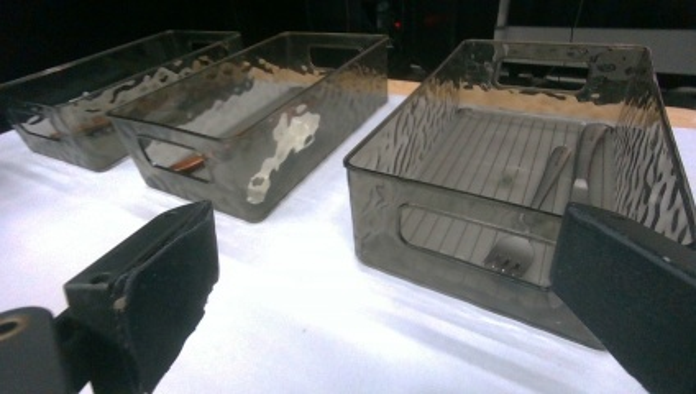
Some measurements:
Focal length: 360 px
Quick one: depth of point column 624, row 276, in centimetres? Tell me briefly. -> It's 6.8 cm away.
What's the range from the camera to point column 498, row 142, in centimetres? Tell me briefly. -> Approximately 34.3 cm.
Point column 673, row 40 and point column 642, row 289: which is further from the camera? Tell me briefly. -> Point column 673, row 40.
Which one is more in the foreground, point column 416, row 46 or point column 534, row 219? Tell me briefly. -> Point column 534, row 219 is closer.
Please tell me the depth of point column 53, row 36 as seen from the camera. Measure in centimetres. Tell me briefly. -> Estimated at 58.2 cm.
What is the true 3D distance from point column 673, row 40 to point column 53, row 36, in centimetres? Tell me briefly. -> My estimate is 189.9 cm.
